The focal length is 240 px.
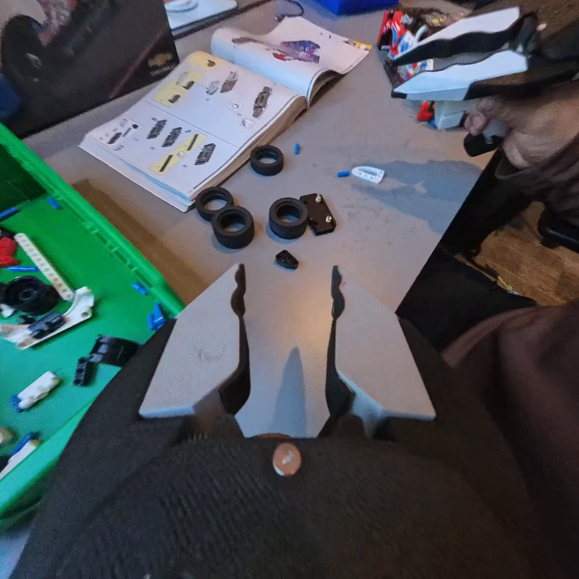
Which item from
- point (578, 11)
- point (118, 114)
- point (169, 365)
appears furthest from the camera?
point (118, 114)

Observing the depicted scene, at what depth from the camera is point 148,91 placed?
376 millimetres

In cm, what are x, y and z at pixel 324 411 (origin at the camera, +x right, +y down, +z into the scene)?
(2.8, 10.0, 20.0)

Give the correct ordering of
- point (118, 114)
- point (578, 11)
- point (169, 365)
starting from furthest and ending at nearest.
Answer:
1. point (118, 114)
2. point (578, 11)
3. point (169, 365)

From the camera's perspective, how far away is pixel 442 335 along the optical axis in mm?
322

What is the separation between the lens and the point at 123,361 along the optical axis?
0.628 ft

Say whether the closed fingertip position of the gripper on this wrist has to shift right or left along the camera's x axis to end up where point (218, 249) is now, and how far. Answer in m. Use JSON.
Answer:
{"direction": "left", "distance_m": 0.076}

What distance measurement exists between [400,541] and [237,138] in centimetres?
36.9

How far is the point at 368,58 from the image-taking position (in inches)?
18.09

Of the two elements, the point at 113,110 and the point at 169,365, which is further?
the point at 113,110

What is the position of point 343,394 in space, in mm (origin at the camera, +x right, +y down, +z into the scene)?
(15, 30, 70)

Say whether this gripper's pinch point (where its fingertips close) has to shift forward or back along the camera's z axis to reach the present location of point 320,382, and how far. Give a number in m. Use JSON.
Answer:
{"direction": "forward", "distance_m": 0.058}

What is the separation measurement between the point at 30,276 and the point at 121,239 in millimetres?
144

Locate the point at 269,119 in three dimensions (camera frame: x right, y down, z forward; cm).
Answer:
(-2.7, -22.8, 32.7)

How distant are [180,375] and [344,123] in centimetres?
42.3

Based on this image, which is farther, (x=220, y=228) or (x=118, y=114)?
(x=118, y=114)

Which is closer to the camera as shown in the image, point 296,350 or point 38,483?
point 38,483

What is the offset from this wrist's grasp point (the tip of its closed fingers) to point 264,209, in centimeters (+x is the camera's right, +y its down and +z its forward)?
(-3.0, -8.1, 13.7)

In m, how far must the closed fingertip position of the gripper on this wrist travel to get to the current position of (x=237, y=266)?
0.037

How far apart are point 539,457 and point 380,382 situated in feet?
0.654

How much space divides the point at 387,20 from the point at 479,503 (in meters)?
0.682

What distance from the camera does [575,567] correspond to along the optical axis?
135 mm

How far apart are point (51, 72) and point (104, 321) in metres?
0.337

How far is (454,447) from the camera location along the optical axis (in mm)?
55

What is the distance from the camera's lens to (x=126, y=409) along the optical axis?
0.205 feet

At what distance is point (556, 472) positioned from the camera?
159mm

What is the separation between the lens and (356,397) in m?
0.067
